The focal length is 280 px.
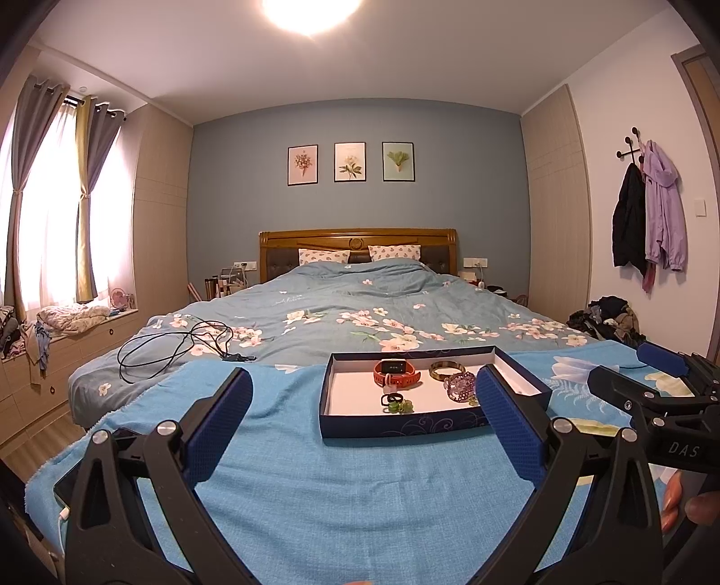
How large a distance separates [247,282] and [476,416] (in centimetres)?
261.4

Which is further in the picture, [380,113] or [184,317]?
[380,113]

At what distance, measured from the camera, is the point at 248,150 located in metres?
2.387

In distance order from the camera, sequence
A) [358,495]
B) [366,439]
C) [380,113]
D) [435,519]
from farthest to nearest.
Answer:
1. [380,113]
2. [366,439]
3. [358,495]
4. [435,519]

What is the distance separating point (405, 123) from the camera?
7.590 ft

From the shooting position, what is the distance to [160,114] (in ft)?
5.676

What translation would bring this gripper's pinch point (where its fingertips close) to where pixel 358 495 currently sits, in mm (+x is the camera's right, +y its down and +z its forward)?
(-4, 145, 63)

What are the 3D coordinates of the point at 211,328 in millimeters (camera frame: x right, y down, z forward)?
(-600, 151, 970)

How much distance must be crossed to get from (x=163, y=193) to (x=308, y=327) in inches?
95.21

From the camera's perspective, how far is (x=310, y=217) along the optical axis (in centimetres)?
248.4

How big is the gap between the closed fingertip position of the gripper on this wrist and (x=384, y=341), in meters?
0.611

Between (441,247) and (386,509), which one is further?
(441,247)

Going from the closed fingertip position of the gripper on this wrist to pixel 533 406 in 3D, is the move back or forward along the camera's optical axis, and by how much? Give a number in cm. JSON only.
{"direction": "back", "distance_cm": 5.5}

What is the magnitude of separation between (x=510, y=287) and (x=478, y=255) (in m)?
0.505

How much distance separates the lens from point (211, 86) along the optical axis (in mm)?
1673

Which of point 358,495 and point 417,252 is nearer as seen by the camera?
point 358,495

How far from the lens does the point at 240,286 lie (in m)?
2.465

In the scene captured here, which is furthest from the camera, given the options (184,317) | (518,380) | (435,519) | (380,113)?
(380,113)

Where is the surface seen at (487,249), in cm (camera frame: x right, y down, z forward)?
(120.3, -39.7, 248.2)

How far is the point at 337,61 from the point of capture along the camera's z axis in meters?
1.638

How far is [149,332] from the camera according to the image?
800 millimetres

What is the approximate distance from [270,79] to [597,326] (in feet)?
10.135

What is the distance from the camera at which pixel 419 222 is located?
246.5 centimetres

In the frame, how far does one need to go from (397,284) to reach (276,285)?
0.807m

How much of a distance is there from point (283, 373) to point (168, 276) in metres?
2.578

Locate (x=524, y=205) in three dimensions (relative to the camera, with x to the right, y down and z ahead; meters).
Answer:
(1.648, -0.859, 2.392)

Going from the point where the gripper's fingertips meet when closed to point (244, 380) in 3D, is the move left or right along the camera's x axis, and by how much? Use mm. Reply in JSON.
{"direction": "left", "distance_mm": 49}
